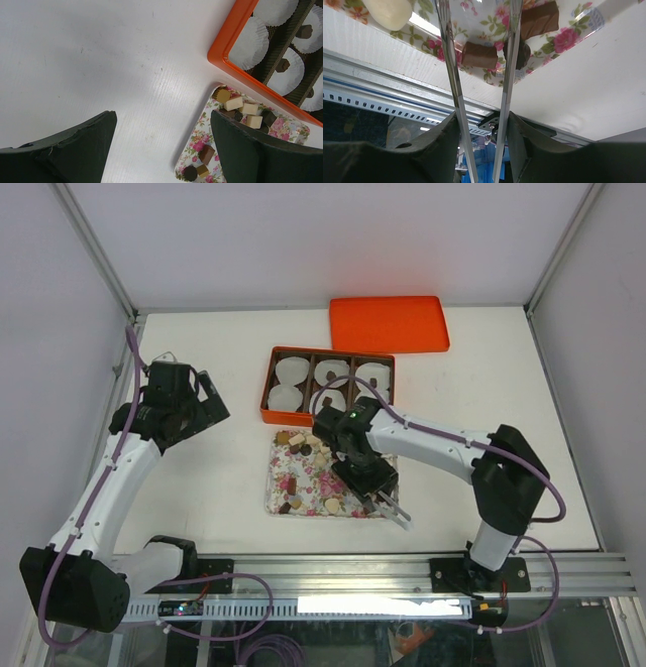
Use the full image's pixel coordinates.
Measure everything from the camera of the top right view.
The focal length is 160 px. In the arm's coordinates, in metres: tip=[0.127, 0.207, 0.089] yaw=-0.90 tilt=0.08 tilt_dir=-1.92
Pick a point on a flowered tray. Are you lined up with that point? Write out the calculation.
Flowered tray: pixel (566, 40)
Spot straight below the gripper: (480, 57)
Error right in the image ≈ 0.085 m
Error up in the image ≈ 0.031 m
Image right, in the arm's axes = (cos(yaw), sin(yaw)) = (cos(-0.90), sin(-0.90)) = (0.622, -0.783)
Image up, in the arm's axes = (-sin(yaw), cos(yaw)) = (0.783, 0.622)
Move = error right * image right + error up * image up = 0.085 * (0.622, -0.783) + 0.031 * (0.783, 0.622) = (0.077, -0.047) m
New position = tip + move = (0.127, 0.207) + (0.077, -0.047) = (0.204, 0.160) m
Length of the move = sqrt(0.077^2 + (-0.047)^2) = 0.090 m
Lined up (within 0.02 m)? 0.090 >= 0.02, so no
